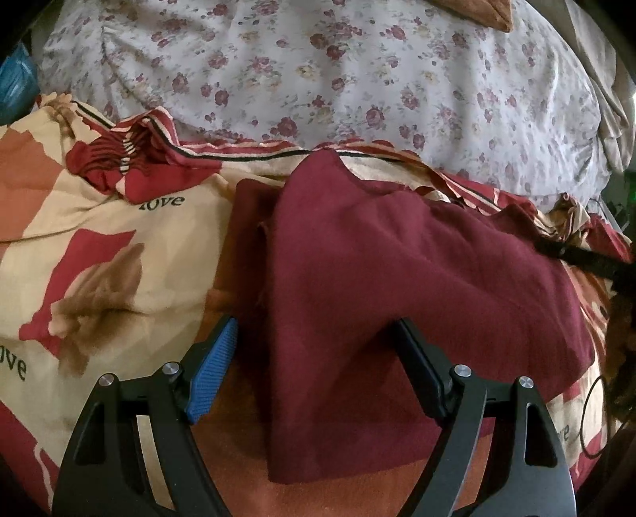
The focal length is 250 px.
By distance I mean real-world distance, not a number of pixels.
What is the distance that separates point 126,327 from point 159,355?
0.032m

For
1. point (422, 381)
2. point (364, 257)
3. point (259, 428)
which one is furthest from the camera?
point (364, 257)

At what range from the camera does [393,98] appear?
256 millimetres

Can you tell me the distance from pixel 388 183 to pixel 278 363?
0.785 feet

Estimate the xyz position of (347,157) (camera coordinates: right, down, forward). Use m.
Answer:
(0.038, -0.123, 0.273)

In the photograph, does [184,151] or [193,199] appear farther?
[184,151]

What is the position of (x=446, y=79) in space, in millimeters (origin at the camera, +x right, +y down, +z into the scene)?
(191, -263, 244)

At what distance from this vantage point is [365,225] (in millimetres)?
164

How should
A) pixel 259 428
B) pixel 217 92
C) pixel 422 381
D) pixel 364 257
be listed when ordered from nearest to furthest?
1. pixel 422 381
2. pixel 259 428
3. pixel 364 257
4. pixel 217 92

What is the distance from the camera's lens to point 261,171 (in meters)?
0.256

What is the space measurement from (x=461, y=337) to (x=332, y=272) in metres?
0.085

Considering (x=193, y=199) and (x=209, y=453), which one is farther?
(x=193, y=199)

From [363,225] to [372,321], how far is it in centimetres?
7.2

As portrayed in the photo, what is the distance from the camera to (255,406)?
10.7 cm

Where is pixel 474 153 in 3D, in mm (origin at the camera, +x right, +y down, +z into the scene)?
(241, -163, 288)

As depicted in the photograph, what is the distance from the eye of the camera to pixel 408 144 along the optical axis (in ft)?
0.926

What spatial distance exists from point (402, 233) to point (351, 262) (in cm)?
6.7

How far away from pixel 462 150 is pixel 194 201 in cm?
35.7

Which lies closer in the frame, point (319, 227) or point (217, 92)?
point (319, 227)

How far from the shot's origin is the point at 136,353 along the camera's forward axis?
0.111m

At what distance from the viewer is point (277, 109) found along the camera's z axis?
25.5 centimetres

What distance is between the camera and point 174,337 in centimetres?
12.5

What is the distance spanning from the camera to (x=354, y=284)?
12.8cm
